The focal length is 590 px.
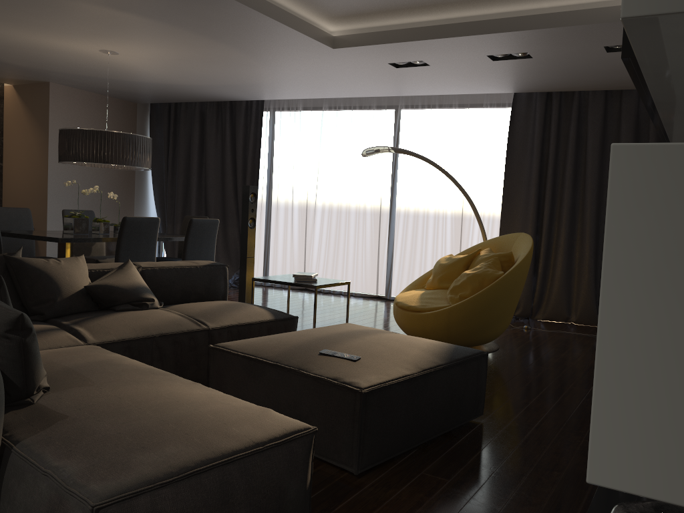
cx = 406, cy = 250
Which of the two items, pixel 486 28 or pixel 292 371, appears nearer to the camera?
pixel 292 371

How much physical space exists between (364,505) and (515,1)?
11.7 ft

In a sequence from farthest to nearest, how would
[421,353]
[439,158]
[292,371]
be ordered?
1. [439,158]
2. [421,353]
3. [292,371]

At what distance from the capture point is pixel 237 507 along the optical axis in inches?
65.3

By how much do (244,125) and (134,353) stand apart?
560cm

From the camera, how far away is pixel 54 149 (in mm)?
7346

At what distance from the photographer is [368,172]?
24.9ft

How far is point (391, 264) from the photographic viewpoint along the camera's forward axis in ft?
24.8

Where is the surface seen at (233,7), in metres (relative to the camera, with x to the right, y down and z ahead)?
(-1.22, -1.72, 4.16)

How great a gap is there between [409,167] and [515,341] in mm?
2959

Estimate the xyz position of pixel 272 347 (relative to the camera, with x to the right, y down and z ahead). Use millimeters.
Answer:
(-664, 476, 2901)

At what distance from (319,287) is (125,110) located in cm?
571

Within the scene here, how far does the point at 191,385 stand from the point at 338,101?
6024 mm

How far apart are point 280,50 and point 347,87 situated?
1.44m

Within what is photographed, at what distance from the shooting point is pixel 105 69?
6.39 meters

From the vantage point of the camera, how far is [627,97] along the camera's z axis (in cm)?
606

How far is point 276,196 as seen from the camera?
8.20 m

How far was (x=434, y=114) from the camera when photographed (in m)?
7.23

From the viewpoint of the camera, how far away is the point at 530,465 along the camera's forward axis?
2649mm

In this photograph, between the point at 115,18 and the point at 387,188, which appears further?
the point at 387,188

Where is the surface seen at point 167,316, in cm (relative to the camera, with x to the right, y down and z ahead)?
(-139, 38, 341)

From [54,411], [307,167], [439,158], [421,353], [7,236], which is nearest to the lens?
[54,411]

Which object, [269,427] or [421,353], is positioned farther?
[421,353]
